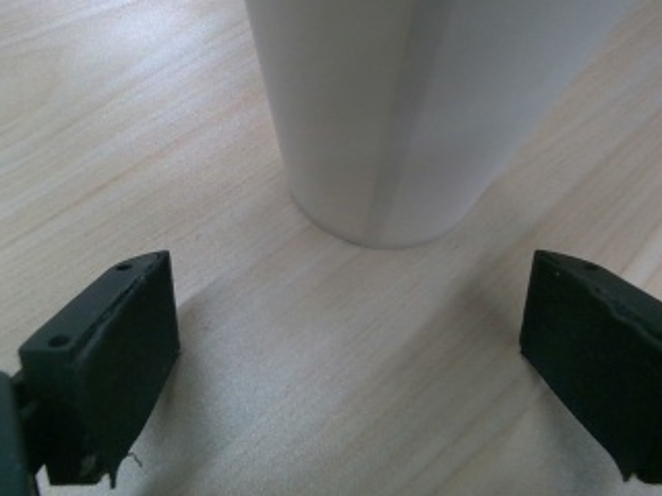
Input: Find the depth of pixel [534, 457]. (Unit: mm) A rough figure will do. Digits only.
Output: 93
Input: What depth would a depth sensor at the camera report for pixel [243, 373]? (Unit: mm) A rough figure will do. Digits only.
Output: 100
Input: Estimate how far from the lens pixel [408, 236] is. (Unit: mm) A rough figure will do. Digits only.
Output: 112
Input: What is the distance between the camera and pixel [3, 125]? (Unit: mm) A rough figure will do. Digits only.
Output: 131
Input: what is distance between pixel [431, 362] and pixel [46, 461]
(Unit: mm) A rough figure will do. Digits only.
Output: 75
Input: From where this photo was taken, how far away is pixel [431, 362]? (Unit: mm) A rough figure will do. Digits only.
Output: 102
